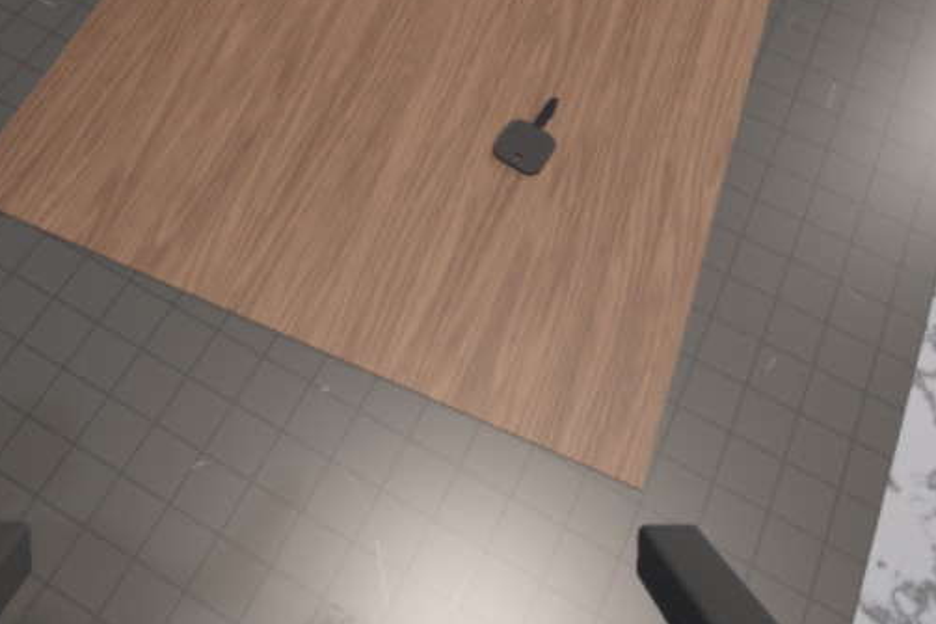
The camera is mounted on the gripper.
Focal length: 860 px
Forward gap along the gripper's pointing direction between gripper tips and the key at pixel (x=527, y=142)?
around 32.5 cm
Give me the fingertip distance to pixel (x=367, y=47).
around 37.4 cm
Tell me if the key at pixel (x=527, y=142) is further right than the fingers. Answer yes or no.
yes
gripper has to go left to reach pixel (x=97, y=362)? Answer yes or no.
yes
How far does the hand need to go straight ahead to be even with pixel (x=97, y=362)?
around 25.1 cm
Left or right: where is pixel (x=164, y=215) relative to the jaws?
left
